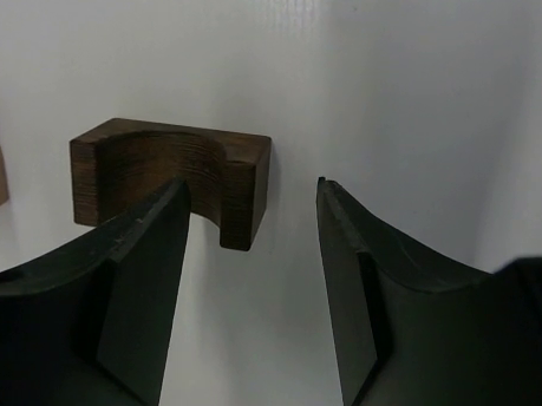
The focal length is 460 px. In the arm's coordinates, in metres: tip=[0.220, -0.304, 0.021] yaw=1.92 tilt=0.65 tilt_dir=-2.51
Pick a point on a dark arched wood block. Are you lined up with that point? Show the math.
Dark arched wood block: pixel (172, 161)
Where the gripper would land if lowered vertically: (250, 192)
Error right in the picture: about -0.029 m
Error up in the picture: about 0.007 m
Picture right, in the arm's axes = (cos(yaw), sin(yaw)) = (cos(1.92), sin(1.92)) = (-0.342, 0.940)
Picture up, in the arm's axes = (-sin(yaw), cos(yaw)) = (-0.940, -0.342)
Move = error right * picture right + error up * picture up = -0.029 * (-0.342, 0.940) + 0.007 * (-0.940, -0.342) = (0.003, -0.030) m
Goal = tip + move = (0.220, -0.304) + (0.003, -0.030) = (0.223, -0.334) m
Length of the move = sqrt(0.003^2 + (-0.030)^2) = 0.030 m
Lined up (within 0.02 m)? 0.030 >= 0.02, so no
